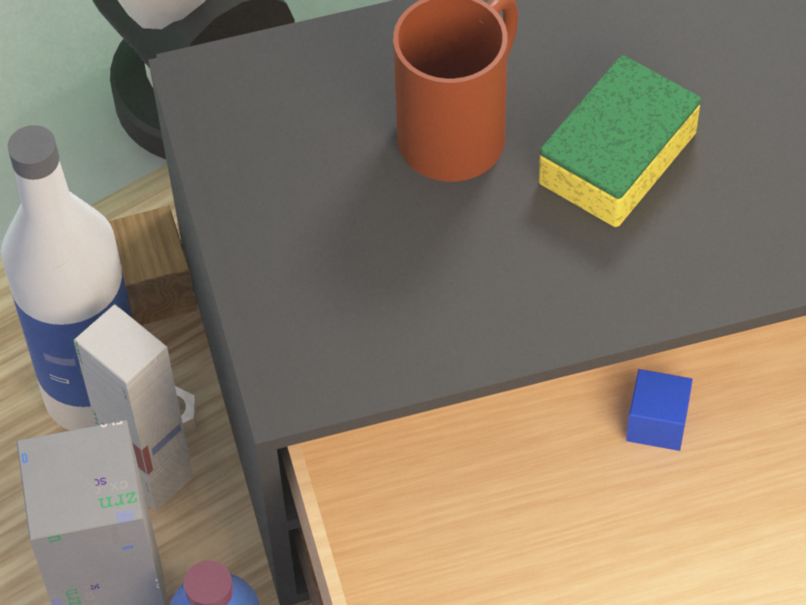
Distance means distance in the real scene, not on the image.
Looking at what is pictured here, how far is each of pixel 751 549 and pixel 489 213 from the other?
0.272 metres

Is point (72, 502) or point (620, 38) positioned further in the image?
point (620, 38)

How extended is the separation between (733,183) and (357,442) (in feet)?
0.978

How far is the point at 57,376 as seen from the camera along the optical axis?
5.394 ft

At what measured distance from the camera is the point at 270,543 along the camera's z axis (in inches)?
61.04

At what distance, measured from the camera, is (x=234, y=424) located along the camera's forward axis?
5.414 feet

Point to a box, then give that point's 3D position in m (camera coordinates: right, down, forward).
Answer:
(90, 517), at (-0.191, 0.132, 1.447)

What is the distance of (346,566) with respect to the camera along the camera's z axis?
1.510 metres

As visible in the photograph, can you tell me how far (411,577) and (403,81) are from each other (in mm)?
314

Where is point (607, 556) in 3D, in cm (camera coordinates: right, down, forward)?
(13.0, 16.2, 150.9)

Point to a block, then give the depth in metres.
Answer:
(153, 265), 1.719 metres

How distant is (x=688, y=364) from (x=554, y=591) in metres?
0.192

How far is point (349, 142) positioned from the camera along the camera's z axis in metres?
1.559

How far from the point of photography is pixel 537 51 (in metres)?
1.597

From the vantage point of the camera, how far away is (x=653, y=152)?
150.3 cm

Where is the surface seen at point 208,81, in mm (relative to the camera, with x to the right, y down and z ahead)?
(-130, -148, 1589)

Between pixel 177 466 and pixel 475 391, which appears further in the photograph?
pixel 177 466

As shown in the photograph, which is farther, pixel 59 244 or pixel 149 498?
pixel 149 498

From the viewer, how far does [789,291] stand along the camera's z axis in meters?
1.489
